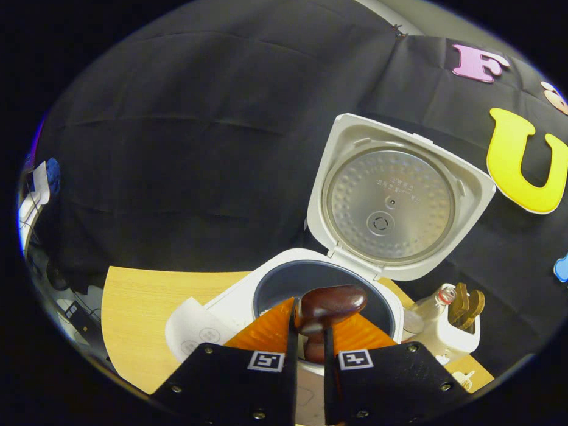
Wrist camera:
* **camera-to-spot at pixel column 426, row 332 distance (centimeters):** 19.4
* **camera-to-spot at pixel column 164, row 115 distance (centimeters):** 50.6
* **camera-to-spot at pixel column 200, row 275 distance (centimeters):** 54.2
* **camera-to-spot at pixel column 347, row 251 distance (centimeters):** 30.1
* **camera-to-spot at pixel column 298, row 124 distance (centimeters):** 65.5
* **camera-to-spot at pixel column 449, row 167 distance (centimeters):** 16.8
